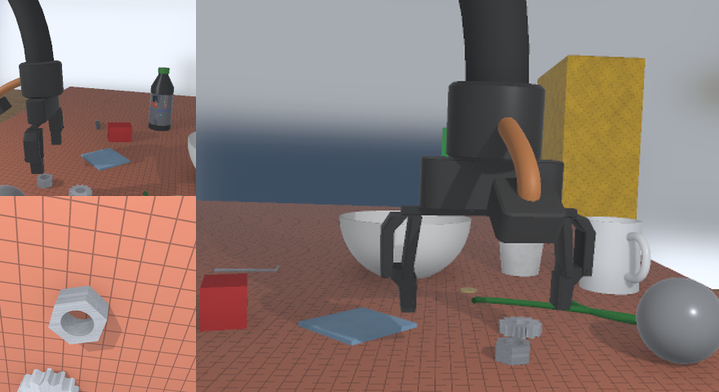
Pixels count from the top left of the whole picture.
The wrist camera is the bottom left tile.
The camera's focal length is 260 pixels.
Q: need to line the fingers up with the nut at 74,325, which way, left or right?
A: left
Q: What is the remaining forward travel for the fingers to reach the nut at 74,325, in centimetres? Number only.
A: 3.6
